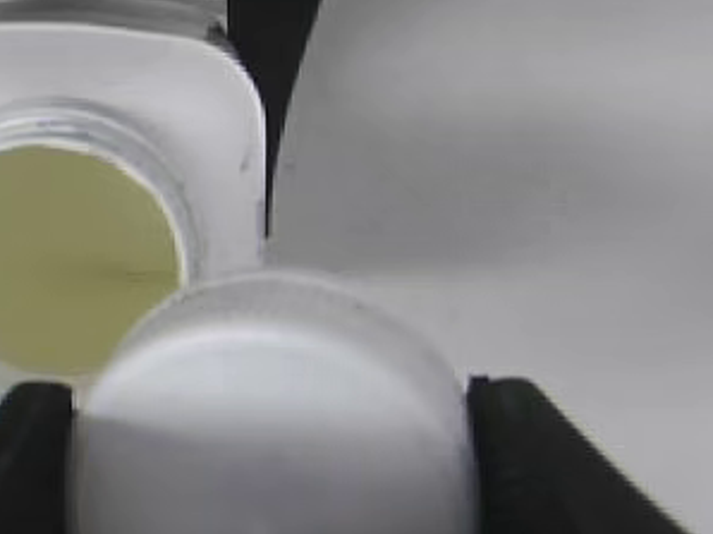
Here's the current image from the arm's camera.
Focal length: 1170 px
Input: How far is pixel (x=72, y=468) away from the cap at (x=273, y=482)? Answer in a sentence.
Output: I'd say 1.9 cm.
Input: please estimate depth for pixel (x=350, y=350)
Answer in a sentence.
Output: It's roughly 10.9 cm from the lens.
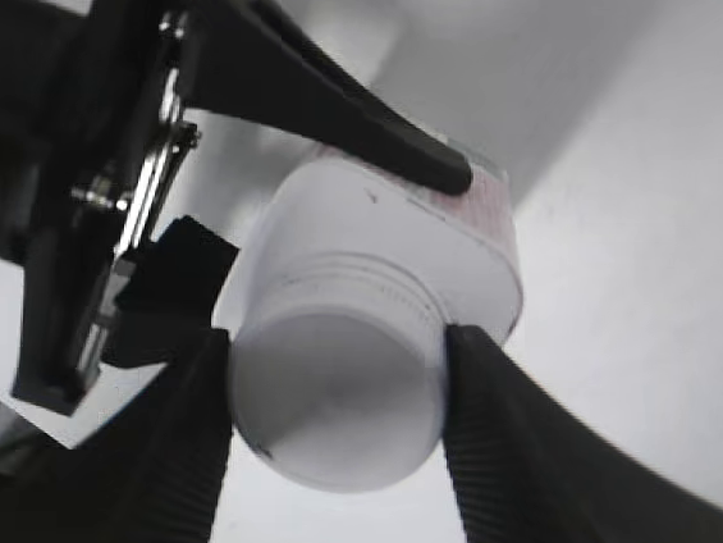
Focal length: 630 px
Input: How far is pixel (x=42, y=94) away from the white ribbed cap at (x=337, y=400)? Answer in a sentence.
Output: I'd say 9.2 cm.
Input: please estimate depth for the white ribbed cap at (x=337, y=400)
Answer in a sentence.
Output: It's roughly 10.9 cm from the lens.
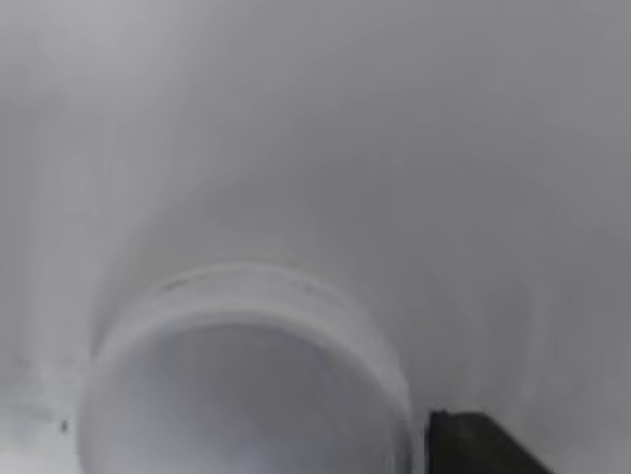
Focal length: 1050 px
Input: How far is pixel (x=3, y=225) away from the round white cap at (x=248, y=423)? Answer in a sentence.
Output: I'd say 3.4 cm.
Input: please estimate depth for the round white cap at (x=248, y=423)
Answer in a sentence.
Output: It's roughly 10.7 cm from the lens.
